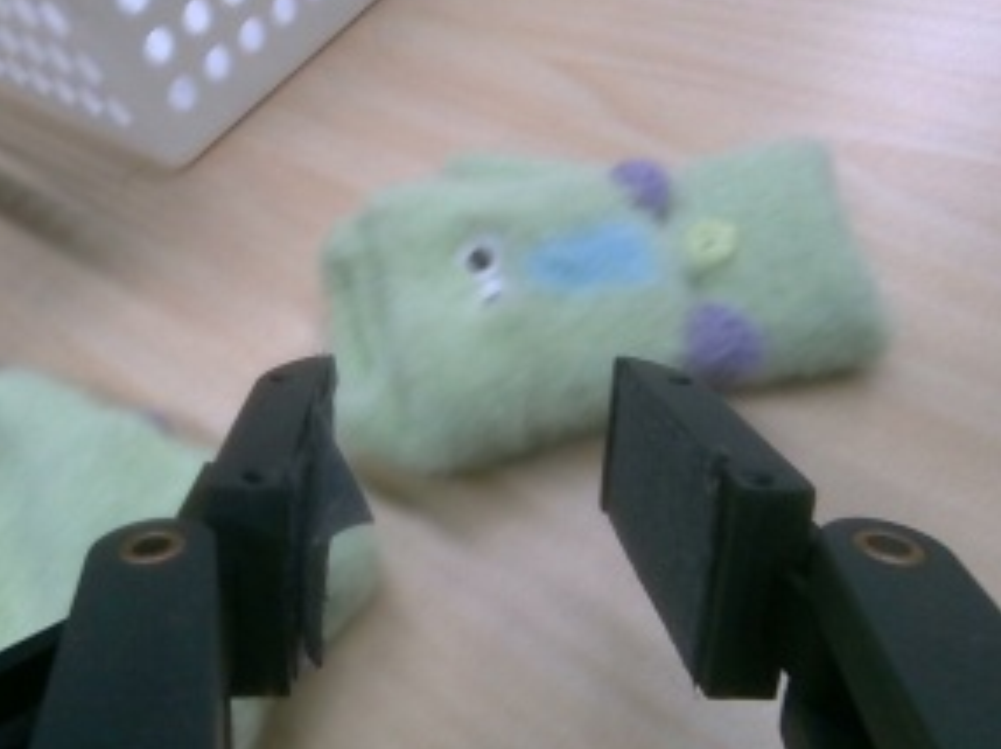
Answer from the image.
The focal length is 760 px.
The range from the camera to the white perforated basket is 20 cm.
